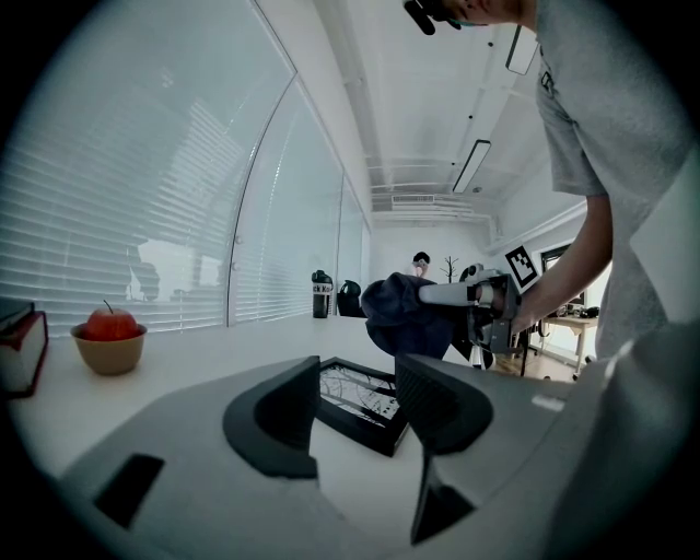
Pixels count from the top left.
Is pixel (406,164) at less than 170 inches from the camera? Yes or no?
yes
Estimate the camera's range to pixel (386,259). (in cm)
344.8 centimeters
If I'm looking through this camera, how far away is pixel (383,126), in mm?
1986 millimeters
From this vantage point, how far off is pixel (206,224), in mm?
405 millimeters
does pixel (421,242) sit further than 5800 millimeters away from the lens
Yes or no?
no
